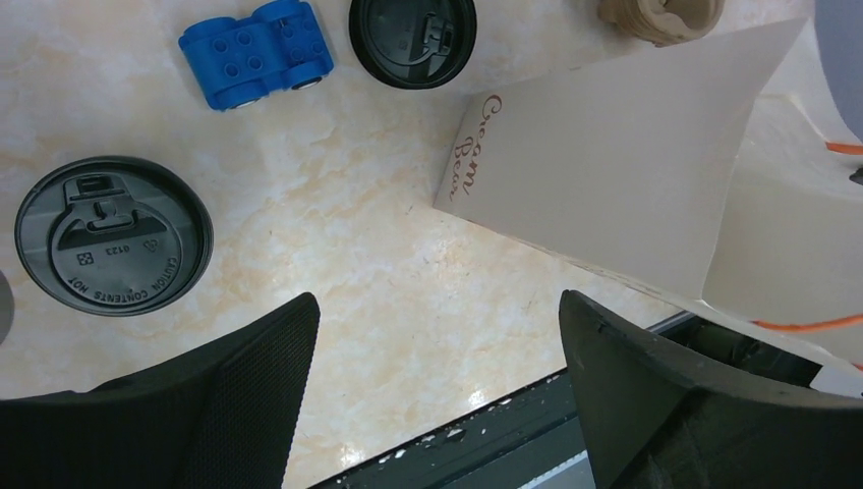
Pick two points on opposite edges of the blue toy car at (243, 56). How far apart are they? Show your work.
Actual span ≈ 9.4 cm
Edges: (193, 72), (321, 34)
Span in the image = √((321 - 193)² + (72 - 34)²) = 134 px
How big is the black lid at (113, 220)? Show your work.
Actual span ≈ 8.7 cm
Edges: (113, 156), (113, 315)
Span in the image = 315 - 156 = 159 px
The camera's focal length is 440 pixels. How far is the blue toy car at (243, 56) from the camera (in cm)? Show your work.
Depth = focal length × actual span / span in the image = 440 × 9.4 / 134 = 30.9 cm
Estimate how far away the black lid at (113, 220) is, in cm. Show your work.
Depth = focal length × actual span / span in the image = 440 × 8.7 / 159 = 24.1 cm
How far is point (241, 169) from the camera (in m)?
0.34
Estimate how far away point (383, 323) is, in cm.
41.2
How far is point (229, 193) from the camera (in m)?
0.34
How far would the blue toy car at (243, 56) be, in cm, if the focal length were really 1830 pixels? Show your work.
Depth = focal length × actual span / span in the image = 1830 × 9.4 / 134 = 128.4 cm
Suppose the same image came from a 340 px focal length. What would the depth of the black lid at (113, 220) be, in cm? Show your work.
Depth = focal length × actual span / span in the image = 340 × 8.7 / 159 = 18.6 cm
